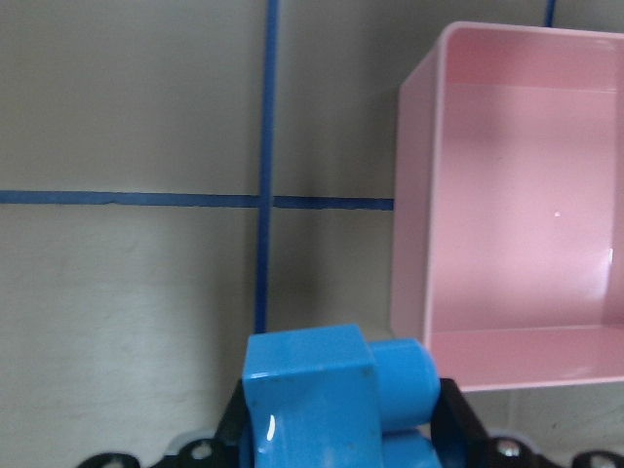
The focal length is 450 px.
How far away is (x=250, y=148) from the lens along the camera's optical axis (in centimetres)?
38.3

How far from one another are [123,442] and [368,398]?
1.094ft

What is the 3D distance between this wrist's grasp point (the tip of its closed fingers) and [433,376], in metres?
0.03

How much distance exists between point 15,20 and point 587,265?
1.760 ft

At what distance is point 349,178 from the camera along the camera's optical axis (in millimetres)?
396

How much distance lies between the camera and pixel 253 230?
388 mm

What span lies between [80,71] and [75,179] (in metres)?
0.09

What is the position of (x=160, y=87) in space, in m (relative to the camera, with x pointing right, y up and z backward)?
(-0.126, 0.121, -0.369)

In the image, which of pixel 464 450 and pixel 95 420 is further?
pixel 95 420

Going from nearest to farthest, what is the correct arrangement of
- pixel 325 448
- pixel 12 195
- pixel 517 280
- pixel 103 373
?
pixel 325 448, pixel 12 195, pixel 103 373, pixel 517 280

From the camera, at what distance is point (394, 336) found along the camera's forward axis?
0.41 meters

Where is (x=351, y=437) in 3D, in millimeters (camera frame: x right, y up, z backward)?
(11, -58, -131)

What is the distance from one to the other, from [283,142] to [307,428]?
0.943 ft

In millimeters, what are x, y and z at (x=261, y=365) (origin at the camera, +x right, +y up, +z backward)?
(-17, -41, -142)

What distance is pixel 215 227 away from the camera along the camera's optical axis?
15.11 inches

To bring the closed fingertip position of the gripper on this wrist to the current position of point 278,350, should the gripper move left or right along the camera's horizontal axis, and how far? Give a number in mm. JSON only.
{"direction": "left", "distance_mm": 24}

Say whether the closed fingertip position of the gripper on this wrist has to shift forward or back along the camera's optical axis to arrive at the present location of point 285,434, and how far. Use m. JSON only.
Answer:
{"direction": "back", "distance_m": 0.026}

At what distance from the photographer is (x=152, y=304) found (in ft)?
1.25

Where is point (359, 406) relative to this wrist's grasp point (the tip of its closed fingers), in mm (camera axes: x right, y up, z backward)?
(1, 6, 25)

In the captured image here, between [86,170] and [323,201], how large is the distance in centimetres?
19.6

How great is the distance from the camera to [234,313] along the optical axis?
39.1cm

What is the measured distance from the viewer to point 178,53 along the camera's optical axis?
369 millimetres

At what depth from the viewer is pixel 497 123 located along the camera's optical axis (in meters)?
0.40

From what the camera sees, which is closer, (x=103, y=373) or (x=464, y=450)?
(x=464, y=450)

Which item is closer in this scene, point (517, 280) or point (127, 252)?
point (127, 252)

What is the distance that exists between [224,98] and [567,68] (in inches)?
11.10

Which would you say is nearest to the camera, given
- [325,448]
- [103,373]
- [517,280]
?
[325,448]
